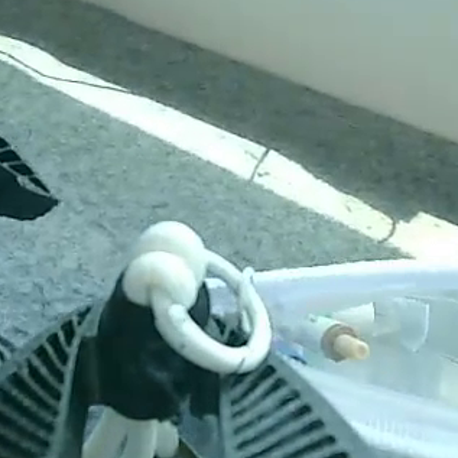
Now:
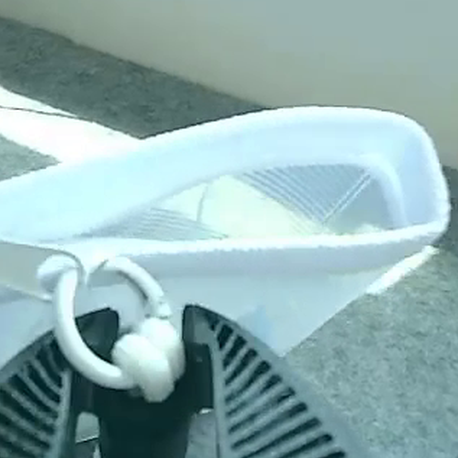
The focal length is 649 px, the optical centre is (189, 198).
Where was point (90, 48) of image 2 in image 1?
[142, 26]
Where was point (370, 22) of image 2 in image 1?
[428, 6]
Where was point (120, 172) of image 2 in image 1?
moved
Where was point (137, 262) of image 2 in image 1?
moved
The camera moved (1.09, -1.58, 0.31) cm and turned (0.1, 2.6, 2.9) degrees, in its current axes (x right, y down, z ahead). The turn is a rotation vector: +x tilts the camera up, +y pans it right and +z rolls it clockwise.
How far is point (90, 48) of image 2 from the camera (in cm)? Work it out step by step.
In image 1: (142, 26)
Lens distortion: small
Without the rotation = (142, 26) rotated by (-0.1, -2.6, -2.9) degrees = (104, 30)
Shift in y = 30 - 48 = -18 px
Pixels from centre = 30 - 198 = -168 px
Depth = (focal length * move down - pixels from centre * move ahead) / shift = (649 * (-1.58) - (-168) * 0.31) / (-18) = (-1025.42 - (-52.08)) / (-18) = -973.34 / (-18) = 54.1 cm
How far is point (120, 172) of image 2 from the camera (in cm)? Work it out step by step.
In image 1: it moved, so can't triangulate
Estimated depth ~ 12.6 cm
